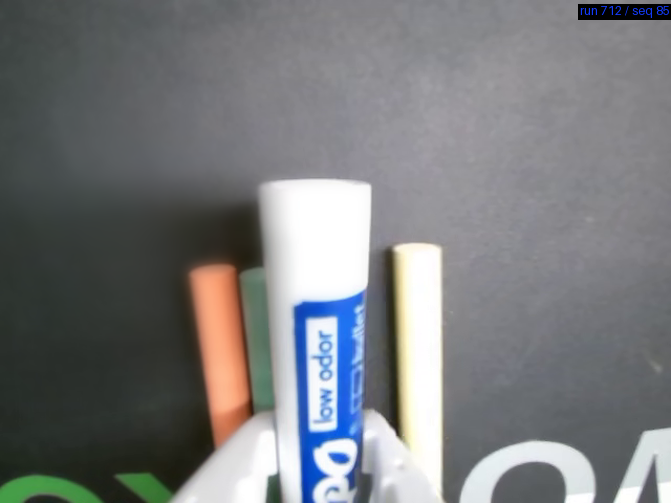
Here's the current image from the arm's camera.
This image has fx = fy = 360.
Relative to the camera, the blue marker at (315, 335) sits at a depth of 6.1 cm.
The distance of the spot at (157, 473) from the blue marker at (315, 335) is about 6.8 cm.
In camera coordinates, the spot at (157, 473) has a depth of 9.3 cm.
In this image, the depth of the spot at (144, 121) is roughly 7.0 cm.
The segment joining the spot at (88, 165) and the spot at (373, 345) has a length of 7.1 cm.
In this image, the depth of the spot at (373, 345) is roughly 8.4 cm.
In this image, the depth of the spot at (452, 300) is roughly 8.1 cm.
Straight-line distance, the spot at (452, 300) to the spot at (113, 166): 7.6 cm.
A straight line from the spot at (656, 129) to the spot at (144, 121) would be 10.1 cm long.
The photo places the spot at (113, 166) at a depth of 7.3 cm.
